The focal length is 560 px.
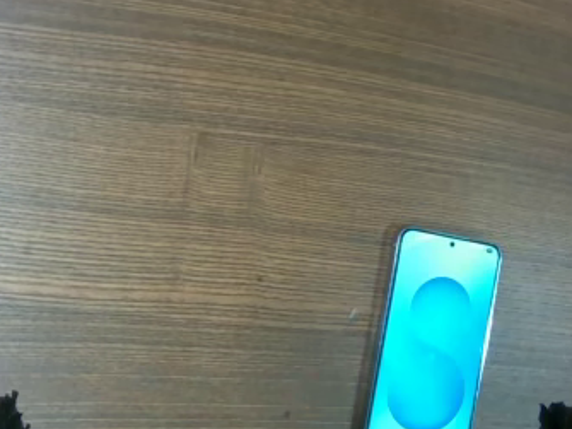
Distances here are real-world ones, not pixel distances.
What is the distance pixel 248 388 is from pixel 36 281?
5.00 inches

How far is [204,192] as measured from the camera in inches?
12.06

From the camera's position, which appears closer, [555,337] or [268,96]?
[268,96]

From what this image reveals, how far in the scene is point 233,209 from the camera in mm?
310

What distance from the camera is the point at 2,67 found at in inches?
11.15

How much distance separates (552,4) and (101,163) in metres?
0.304

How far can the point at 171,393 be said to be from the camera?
29.9cm

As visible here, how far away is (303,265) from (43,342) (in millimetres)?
144

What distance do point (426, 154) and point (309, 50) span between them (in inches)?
3.70

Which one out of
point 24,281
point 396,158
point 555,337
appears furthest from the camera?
point 555,337

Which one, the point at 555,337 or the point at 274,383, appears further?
the point at 555,337

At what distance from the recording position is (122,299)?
0.964 feet

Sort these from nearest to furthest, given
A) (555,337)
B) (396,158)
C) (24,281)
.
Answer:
(24,281) < (396,158) < (555,337)

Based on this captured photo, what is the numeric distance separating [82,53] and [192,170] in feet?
0.268

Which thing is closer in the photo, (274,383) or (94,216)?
(94,216)

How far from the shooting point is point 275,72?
0.319 m

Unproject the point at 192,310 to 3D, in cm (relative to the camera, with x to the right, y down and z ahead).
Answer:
(-5.1, 5.3, 30.3)

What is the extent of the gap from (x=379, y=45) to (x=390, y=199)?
92mm

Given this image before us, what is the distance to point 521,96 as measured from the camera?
35.9 centimetres

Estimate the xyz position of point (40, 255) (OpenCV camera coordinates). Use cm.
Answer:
(-12.6, 2.1, 28.4)

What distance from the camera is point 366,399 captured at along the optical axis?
0.327 metres

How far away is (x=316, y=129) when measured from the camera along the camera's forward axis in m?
0.324

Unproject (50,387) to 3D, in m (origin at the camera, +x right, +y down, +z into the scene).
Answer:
(-0.122, 0.089, 0.283)
